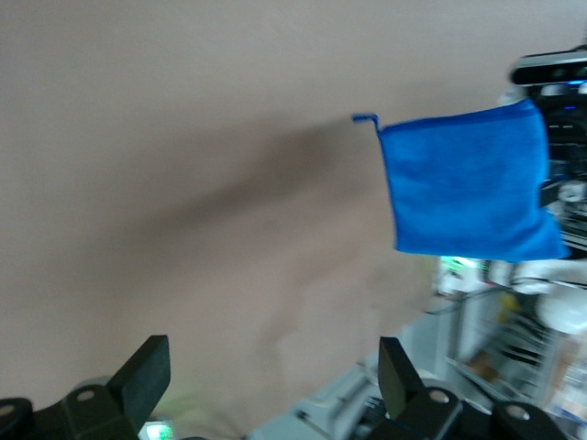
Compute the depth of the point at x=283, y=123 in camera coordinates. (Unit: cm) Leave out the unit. 64.3
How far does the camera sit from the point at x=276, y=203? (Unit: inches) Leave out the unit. 26.8
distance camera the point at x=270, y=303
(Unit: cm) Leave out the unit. 74.2
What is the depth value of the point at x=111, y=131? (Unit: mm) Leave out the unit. 487
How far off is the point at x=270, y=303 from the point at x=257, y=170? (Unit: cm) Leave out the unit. 28.4
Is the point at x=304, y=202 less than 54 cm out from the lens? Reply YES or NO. NO
